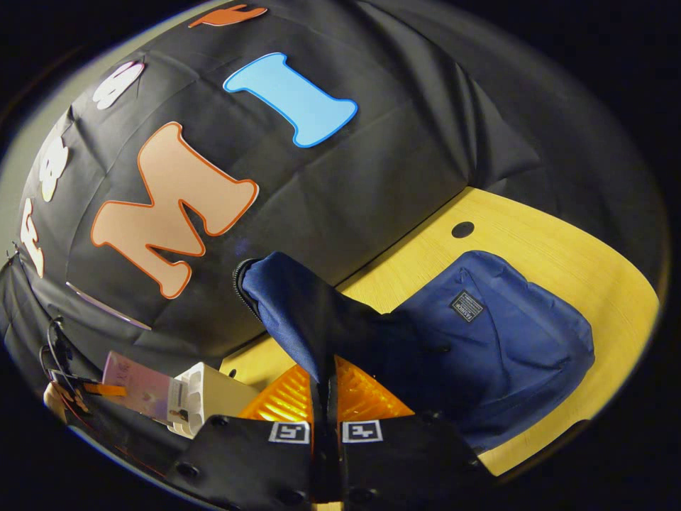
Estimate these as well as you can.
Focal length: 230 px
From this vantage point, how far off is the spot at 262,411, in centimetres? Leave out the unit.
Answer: 7.0
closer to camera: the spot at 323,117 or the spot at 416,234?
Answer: spot at 323,117
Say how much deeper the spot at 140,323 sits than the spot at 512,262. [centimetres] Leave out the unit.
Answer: 12.1
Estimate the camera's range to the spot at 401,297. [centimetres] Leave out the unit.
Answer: 44.9
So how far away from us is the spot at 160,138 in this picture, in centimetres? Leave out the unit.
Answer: 30.7
